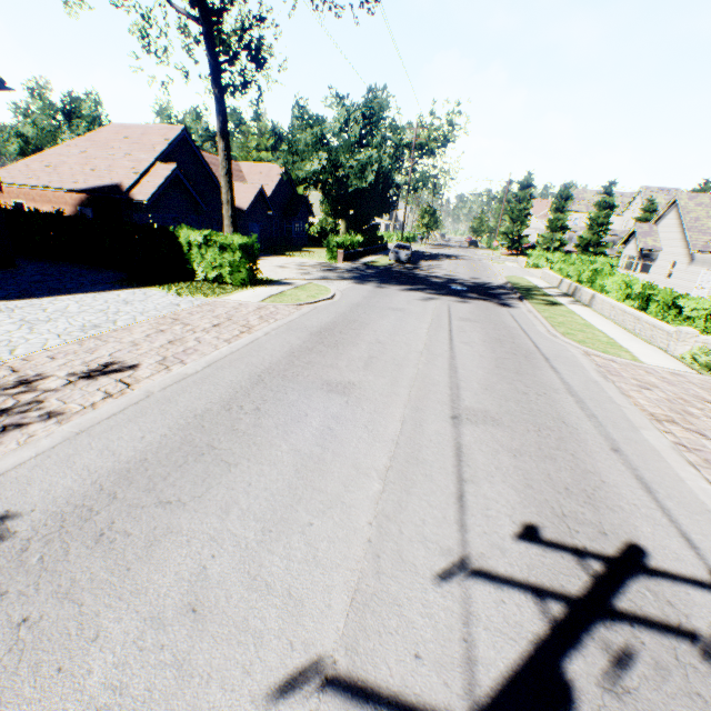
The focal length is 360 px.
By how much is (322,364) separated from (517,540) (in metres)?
5.42

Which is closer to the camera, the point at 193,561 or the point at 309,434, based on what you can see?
the point at 193,561

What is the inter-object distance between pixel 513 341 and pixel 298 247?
102ft

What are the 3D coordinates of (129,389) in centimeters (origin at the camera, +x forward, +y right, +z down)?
(649, -413, 62)

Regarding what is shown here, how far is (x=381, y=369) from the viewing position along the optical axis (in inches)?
335

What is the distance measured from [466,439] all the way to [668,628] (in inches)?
122

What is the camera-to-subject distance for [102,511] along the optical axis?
394 centimetres

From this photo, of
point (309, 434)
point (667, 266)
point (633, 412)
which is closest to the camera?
point (309, 434)

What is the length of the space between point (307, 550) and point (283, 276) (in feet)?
58.4

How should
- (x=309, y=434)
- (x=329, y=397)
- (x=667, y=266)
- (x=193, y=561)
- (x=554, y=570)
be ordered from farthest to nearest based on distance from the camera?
(x=667, y=266), (x=329, y=397), (x=309, y=434), (x=554, y=570), (x=193, y=561)

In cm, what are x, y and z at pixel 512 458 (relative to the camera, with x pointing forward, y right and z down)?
(559, 247, 162)

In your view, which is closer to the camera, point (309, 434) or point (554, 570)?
point (554, 570)

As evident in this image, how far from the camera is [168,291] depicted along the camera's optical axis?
13.8 m

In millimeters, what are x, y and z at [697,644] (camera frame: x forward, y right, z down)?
(3174, 3050, 2584)

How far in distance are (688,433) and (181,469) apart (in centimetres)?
888

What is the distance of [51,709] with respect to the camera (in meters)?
2.40

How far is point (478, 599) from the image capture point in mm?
3395

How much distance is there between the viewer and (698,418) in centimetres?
742

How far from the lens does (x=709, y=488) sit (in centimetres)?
530

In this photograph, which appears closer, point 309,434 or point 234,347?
point 309,434

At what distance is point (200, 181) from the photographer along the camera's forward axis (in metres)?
25.5

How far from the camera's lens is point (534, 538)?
414cm

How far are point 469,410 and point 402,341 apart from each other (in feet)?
13.4
